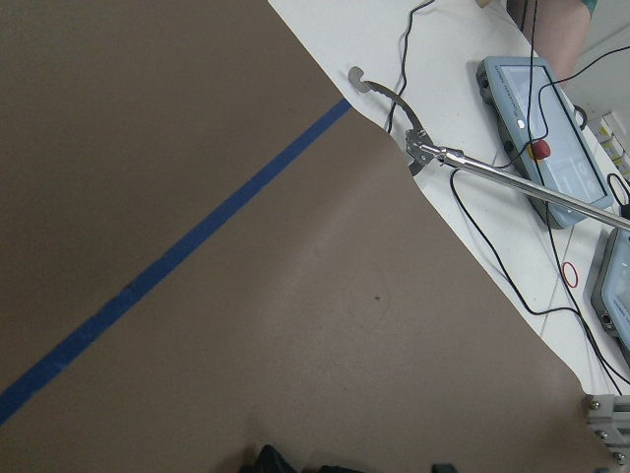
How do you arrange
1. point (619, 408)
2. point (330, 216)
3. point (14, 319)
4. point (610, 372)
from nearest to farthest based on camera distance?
point (14, 319) → point (330, 216) → point (619, 408) → point (610, 372)

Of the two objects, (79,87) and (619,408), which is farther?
(619,408)

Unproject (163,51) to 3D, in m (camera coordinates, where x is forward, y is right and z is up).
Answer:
(0.299, -0.099, 0.122)

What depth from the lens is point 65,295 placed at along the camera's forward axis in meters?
0.224

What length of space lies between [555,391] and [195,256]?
0.355 m

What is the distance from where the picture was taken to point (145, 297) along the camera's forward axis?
0.245m

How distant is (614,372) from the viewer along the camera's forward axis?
674mm

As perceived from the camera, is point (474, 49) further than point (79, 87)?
Yes

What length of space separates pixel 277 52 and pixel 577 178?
0.620 metres

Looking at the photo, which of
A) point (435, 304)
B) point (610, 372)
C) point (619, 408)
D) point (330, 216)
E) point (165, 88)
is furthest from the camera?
point (610, 372)

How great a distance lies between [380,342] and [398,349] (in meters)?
0.017

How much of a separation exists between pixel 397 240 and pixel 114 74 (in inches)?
9.08

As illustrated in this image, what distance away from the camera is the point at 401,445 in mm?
309

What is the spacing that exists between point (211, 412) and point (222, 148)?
163mm

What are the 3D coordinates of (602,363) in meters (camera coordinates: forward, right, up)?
(0.686, 0.432, -0.186)

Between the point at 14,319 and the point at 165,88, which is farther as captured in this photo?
the point at 165,88

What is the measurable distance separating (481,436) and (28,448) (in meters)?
0.304

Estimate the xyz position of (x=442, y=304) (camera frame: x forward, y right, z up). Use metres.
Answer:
(0.374, 0.104, -0.053)

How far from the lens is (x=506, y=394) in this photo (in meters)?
0.385

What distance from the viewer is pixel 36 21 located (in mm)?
257

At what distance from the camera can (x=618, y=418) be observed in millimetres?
405

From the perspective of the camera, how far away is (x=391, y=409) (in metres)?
0.314

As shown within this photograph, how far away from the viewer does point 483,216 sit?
633 mm
